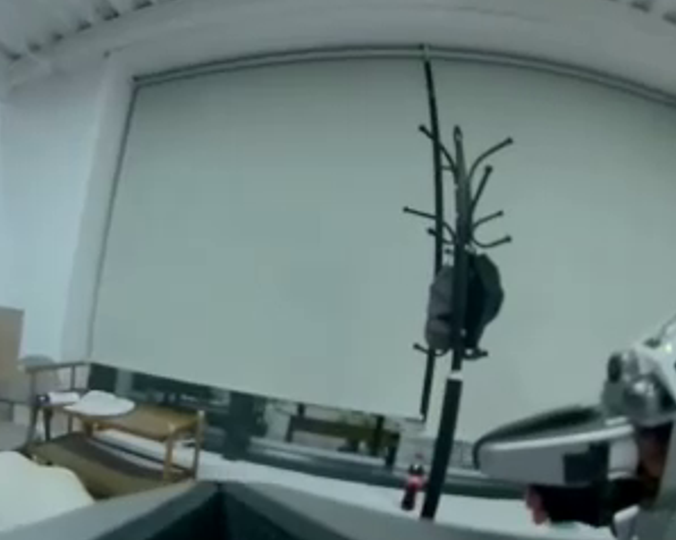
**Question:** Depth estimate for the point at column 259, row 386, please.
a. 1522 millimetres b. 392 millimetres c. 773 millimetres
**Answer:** a

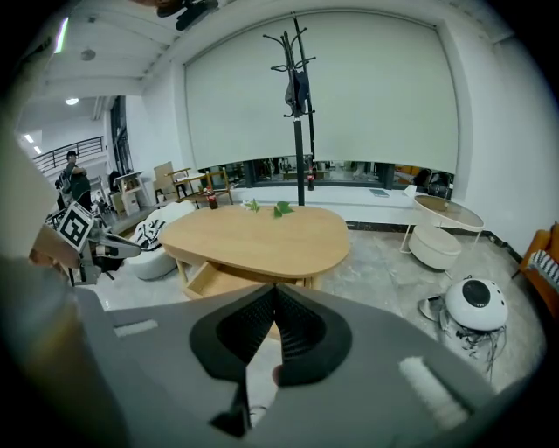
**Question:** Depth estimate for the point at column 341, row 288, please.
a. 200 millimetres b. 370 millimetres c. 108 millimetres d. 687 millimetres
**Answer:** d

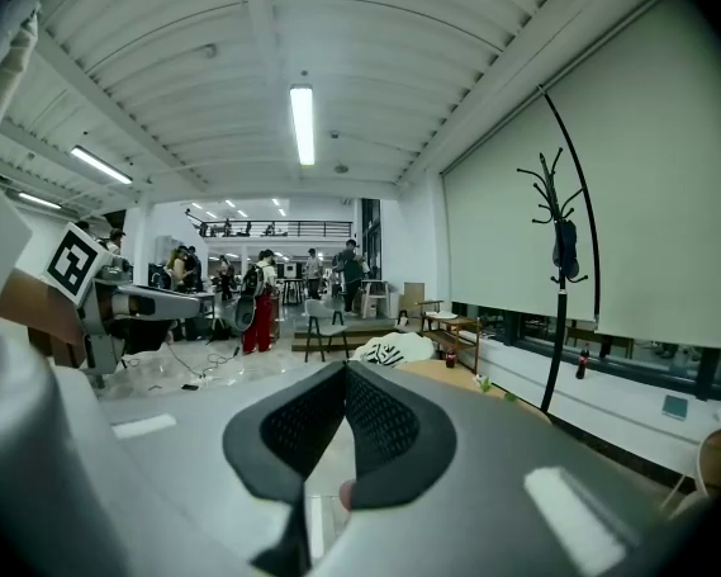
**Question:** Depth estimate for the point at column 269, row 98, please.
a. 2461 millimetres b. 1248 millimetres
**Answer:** b

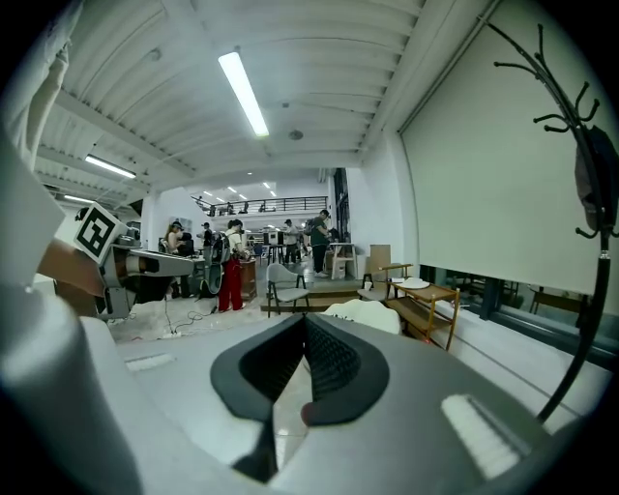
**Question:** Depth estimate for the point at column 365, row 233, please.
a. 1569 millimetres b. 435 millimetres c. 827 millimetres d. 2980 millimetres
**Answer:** d

